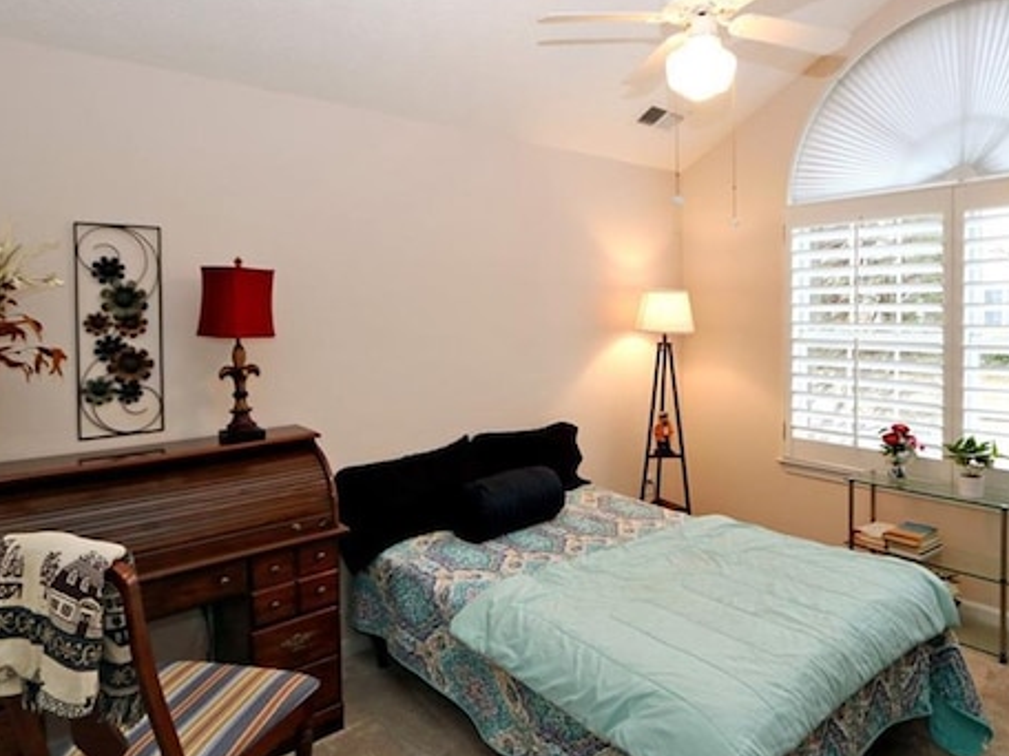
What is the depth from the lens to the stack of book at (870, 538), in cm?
336.0
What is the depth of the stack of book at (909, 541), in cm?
329.3
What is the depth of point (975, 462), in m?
3.217
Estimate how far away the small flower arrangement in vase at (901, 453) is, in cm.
345.5
